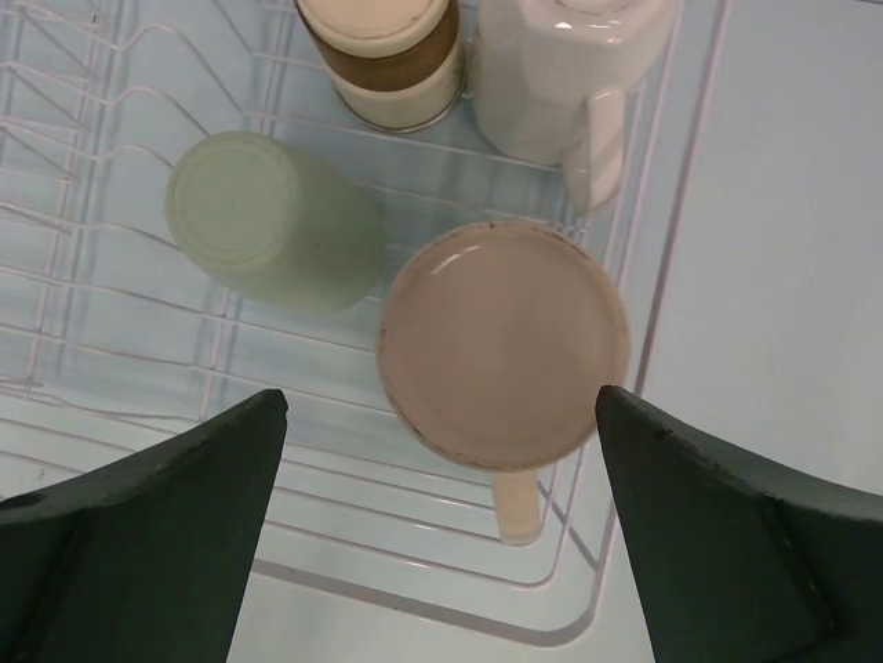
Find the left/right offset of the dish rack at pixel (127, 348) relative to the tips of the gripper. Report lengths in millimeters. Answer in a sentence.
To line the gripper up with the dish rack at pixel (127, 348), it needs to move 196 mm left.
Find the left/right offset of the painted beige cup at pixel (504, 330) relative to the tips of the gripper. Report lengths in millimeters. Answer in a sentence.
To line the gripper up with the painted beige cup at pixel (504, 330), it needs to move 19 mm right.
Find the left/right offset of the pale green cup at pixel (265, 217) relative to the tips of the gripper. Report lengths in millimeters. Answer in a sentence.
To line the gripper up with the pale green cup at pixel (265, 217), it needs to move 64 mm left.
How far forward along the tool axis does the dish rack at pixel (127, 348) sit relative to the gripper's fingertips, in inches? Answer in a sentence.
The approach-axis offset between the TCP and the dish rack at pixel (127, 348) is 4.9 in.
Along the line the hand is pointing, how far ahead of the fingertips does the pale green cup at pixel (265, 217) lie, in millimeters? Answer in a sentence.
Only counting the approach direction, the pale green cup at pixel (265, 217) is forward of the fingertip plane by 77 mm.
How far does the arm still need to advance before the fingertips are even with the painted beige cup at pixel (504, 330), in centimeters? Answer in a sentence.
In the pointing direction, the distance still to close between the jaws and the painted beige cup at pixel (504, 330) is 2.1 cm.
